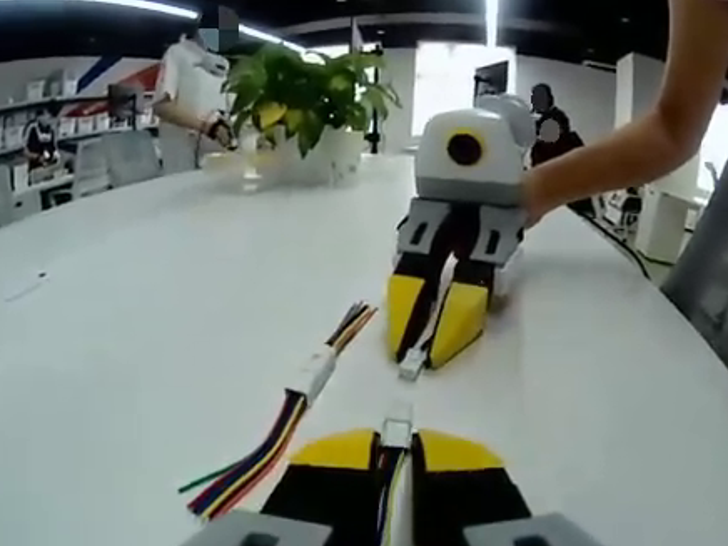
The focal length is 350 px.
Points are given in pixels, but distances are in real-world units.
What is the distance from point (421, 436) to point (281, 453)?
0.178ft

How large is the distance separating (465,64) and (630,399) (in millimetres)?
5973

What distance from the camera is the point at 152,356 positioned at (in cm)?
16.9

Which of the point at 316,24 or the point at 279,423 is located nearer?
the point at 279,423

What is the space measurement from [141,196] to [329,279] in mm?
679

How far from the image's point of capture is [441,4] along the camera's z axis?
12.226ft

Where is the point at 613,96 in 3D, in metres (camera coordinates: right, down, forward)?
(4.009, -2.933, 4.142)

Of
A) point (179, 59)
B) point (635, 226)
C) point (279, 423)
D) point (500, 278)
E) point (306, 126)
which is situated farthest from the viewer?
point (635, 226)

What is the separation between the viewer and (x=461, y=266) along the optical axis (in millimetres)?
198

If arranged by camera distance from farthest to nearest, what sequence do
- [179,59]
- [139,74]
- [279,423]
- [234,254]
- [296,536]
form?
[139,74]
[179,59]
[234,254]
[279,423]
[296,536]

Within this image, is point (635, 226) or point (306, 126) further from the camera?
point (635, 226)

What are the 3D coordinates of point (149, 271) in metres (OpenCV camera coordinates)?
(-0.198, -0.001, 0.280)

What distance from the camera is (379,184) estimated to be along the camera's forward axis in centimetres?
75.6

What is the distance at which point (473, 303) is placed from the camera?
0.576ft

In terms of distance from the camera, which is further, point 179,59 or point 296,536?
point 179,59

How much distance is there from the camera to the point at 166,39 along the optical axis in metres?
4.228

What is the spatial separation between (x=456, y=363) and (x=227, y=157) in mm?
667

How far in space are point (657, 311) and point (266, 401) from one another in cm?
29.4

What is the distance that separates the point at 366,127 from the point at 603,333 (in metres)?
0.654

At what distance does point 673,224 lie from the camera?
2.758 m

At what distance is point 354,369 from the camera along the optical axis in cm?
17.1

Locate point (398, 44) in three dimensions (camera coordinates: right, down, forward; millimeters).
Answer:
(486, -3877, 5050)

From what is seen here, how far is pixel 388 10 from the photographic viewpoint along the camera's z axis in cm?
416.6
